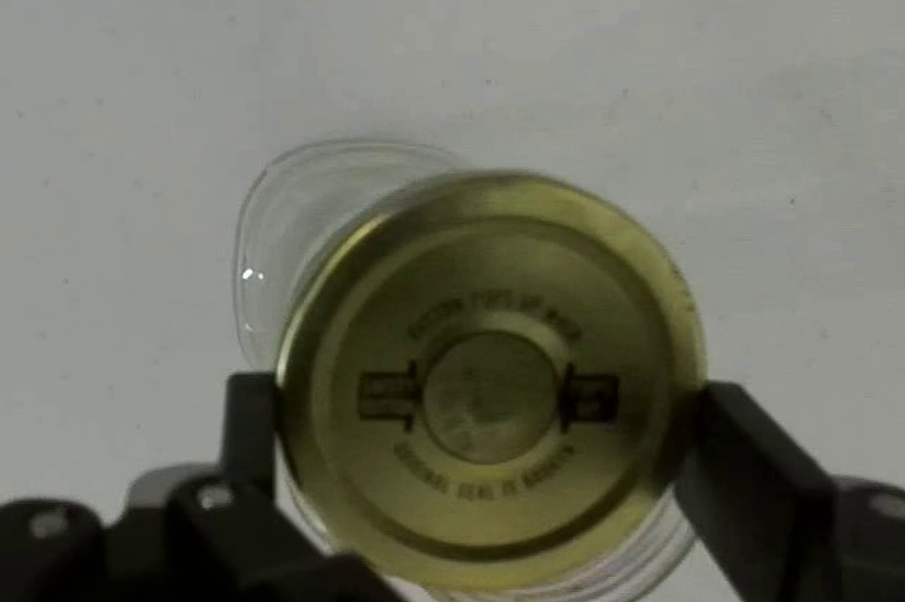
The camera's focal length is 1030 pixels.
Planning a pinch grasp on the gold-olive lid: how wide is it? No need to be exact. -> ~7 cm
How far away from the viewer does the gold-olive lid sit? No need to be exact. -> ~15 cm
